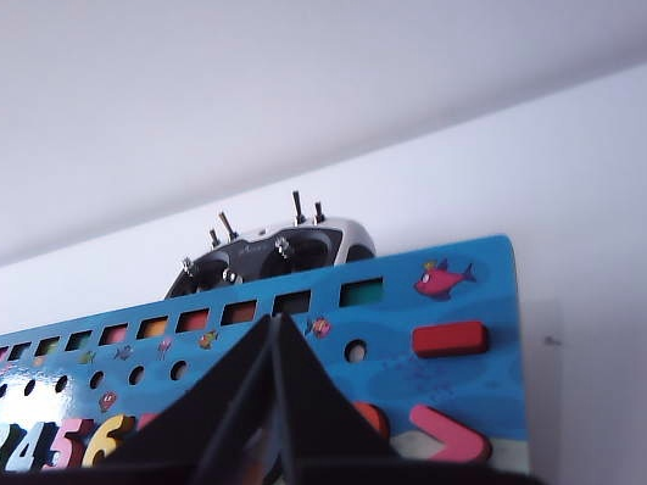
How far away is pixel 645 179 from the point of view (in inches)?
14.76

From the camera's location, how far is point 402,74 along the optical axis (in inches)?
21.93

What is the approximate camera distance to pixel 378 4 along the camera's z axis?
0.51m

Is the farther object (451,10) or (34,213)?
(34,213)

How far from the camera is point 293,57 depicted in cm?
56.4

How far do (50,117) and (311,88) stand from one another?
0.33 meters

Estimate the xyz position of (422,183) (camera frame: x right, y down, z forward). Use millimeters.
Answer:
(89, -54, 503)

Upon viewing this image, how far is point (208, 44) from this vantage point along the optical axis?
569 mm

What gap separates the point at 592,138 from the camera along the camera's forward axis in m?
0.44

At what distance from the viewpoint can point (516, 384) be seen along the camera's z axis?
237 millimetres

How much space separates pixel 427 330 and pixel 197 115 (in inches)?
18.16

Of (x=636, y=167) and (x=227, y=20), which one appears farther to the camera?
(x=227, y=20)

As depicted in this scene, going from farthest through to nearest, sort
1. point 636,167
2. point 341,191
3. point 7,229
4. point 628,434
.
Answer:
point 7,229, point 341,191, point 636,167, point 628,434

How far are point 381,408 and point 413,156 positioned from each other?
0.34 meters

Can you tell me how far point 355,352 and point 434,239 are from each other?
0.17 m

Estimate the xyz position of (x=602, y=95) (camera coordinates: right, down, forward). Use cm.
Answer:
(24.1, -12.7, 48.6)

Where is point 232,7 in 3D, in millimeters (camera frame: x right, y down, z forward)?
(-89, -229, 537)

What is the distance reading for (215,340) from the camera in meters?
0.34

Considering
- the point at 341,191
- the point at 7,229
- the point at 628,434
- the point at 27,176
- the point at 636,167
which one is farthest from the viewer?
the point at 7,229

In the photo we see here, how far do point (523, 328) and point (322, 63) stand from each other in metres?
0.35

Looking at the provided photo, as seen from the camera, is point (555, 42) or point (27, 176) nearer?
point (555, 42)

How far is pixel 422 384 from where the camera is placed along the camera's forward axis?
0.26 meters

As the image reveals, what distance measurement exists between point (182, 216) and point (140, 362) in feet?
1.24
